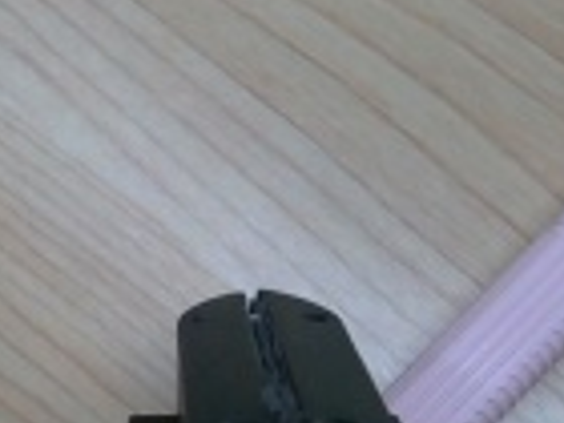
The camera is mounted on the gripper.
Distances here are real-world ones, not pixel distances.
What is the Euclidean distance between point (324, 336) and point (513, 90)? Reply in plain English.
=> A straight line from point (324, 336) to point (513, 90) would be 6.4 centimetres long.
What is the Euclidean distance between point (159, 151) and point (275, 400)? Reply in plain English.
=> A straight line from point (159, 151) to point (275, 400) would be 6.3 centimetres long.
What is the Euclidean distance between point (66, 215) and point (344, 384)? Reply in plain English.
=> A straight line from point (66, 215) to point (344, 384) would be 6.3 centimetres long.
Where along the depth axis is point (344, 384), counting from the camera? Reply in plain English.
=> Point (344, 384) is at a depth of 8.3 centimetres.
In this picture, how far from the camera is point (275, 400)? Reply in plain English.
=> The scene depth at point (275, 400) is 8.2 centimetres.
How much more distant than point (324, 336) is point (66, 215)? Reply in plain English.
=> The additional distance from the camera to point (66, 215), beyond point (324, 336), is 3.9 centimetres.
Camera-to-point (513, 90) range? Reply in plain English.
=> The scene depth at point (513, 90) is 14.0 centimetres.
